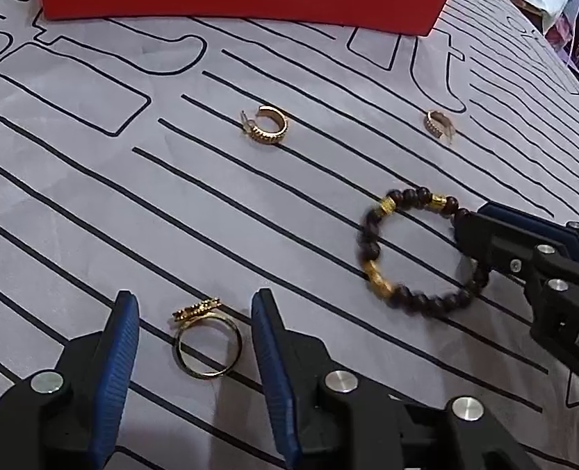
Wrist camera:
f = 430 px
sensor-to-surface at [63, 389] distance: 7cm
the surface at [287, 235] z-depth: 16cm
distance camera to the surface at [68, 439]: 6cm
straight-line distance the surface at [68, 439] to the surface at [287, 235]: 11cm
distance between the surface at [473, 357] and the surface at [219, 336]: 10cm
